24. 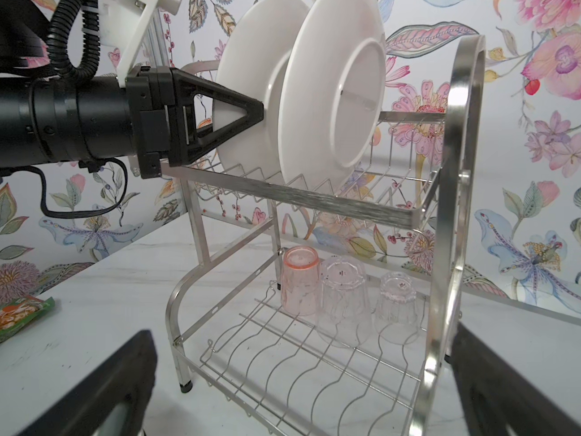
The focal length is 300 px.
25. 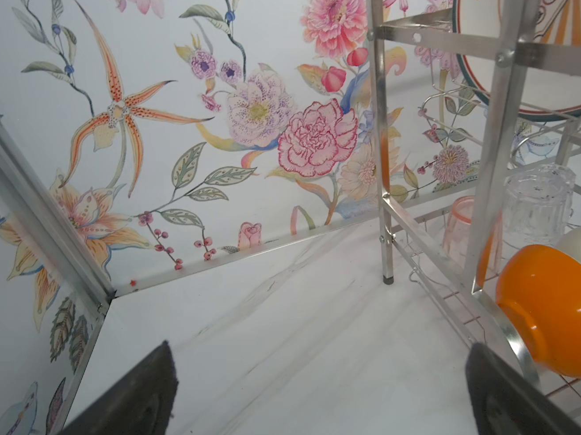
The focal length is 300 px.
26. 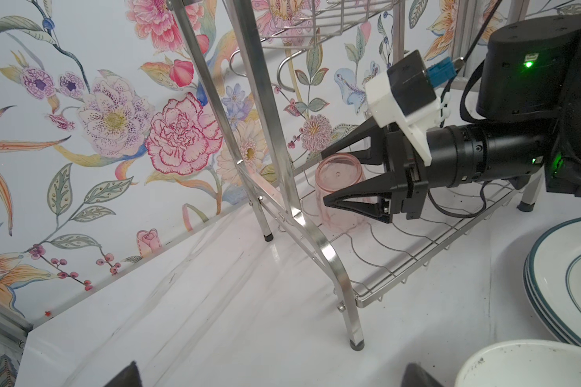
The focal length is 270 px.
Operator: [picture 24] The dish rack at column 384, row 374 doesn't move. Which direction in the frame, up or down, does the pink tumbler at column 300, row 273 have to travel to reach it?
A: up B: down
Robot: B
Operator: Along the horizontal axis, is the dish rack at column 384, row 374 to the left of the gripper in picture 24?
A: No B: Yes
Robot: A
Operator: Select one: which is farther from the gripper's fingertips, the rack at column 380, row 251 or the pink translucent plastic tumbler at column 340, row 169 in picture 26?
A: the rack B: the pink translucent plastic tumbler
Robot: A
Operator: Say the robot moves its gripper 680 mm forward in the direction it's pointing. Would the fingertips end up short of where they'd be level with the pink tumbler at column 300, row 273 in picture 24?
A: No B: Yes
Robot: A
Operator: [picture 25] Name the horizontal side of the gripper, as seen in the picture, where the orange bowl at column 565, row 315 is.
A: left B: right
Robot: B
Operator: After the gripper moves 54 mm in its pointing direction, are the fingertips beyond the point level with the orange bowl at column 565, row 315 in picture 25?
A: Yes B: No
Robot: B
